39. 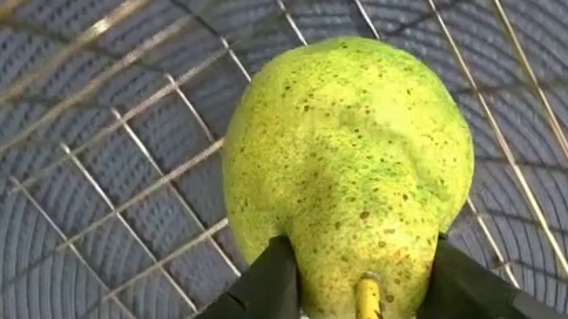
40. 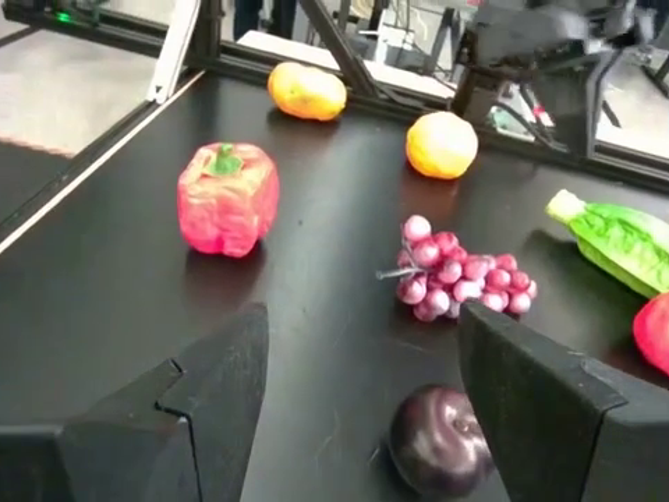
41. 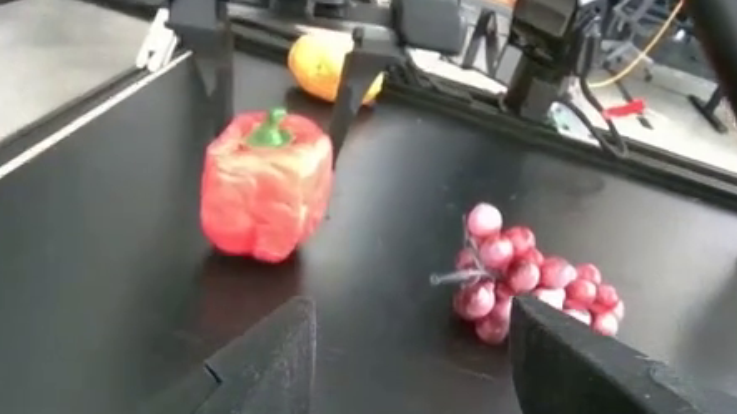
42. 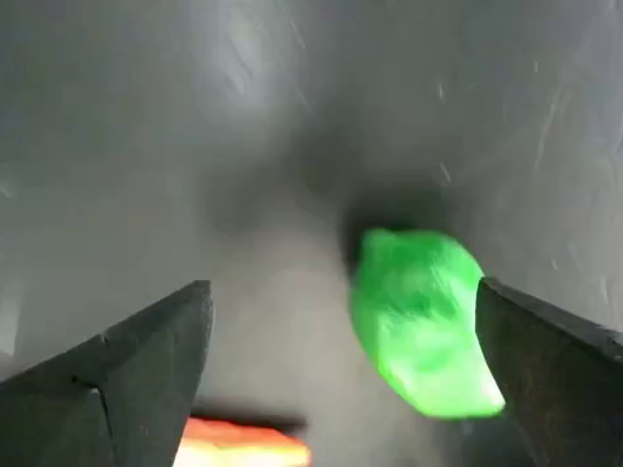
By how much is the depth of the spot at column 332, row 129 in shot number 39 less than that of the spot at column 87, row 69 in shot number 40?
225.9cm

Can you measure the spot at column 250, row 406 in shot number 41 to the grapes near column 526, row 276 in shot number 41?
approx. 25.3cm

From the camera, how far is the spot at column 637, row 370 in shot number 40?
approx. 34.9cm

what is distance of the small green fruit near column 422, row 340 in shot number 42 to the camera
approx. 13.0cm

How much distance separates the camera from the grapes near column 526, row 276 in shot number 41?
approx. 29.5cm

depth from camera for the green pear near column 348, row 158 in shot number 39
approx. 10.1cm

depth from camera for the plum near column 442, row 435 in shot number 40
approx. 23.1cm

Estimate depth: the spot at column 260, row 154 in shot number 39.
approx. 11.3cm

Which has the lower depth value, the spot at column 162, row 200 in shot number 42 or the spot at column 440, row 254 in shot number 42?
the spot at column 440, row 254 in shot number 42

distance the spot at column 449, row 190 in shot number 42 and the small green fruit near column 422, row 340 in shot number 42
approx. 6.1cm

